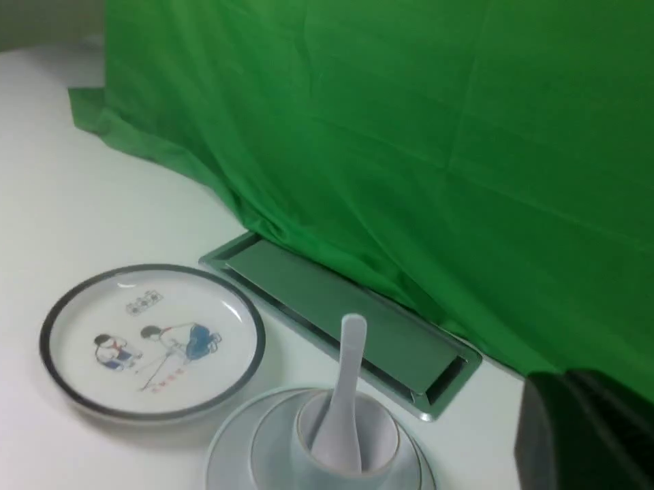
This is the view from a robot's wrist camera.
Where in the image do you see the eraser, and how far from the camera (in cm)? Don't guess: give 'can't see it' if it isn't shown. can't see it
